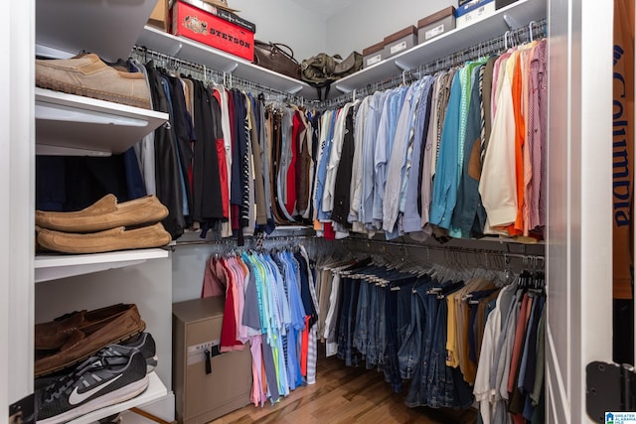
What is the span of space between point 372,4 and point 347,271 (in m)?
2.23

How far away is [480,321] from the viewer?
149cm

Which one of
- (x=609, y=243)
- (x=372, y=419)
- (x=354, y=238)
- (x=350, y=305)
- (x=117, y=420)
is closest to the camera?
(x=609, y=243)

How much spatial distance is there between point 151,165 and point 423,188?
1290 millimetres

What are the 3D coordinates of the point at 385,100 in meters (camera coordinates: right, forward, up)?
(0.40, 1.79, 0.66)

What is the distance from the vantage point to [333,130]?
206cm

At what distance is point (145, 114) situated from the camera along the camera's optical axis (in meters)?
0.83

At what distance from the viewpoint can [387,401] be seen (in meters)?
1.90

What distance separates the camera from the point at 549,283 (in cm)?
90

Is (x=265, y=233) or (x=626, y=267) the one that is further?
(x=265, y=233)

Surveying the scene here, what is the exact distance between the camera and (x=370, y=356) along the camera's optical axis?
75.6 inches

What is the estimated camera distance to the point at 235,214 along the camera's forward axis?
1747 mm

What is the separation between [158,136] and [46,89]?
77 centimetres

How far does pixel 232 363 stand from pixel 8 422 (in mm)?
1475

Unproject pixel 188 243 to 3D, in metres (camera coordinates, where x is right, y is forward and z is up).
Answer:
(-0.83, 1.94, -0.20)

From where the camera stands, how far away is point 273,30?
8.44 ft

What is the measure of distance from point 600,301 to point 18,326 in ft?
2.87

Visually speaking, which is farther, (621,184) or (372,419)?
(372,419)

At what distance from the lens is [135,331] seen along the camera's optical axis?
3.06 feet

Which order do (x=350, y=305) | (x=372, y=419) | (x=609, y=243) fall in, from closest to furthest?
1. (x=609, y=243)
2. (x=372, y=419)
3. (x=350, y=305)

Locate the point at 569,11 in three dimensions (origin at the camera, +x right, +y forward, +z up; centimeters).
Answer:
(48, 57, 38)

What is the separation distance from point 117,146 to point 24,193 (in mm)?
682

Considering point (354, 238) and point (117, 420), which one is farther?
point (354, 238)
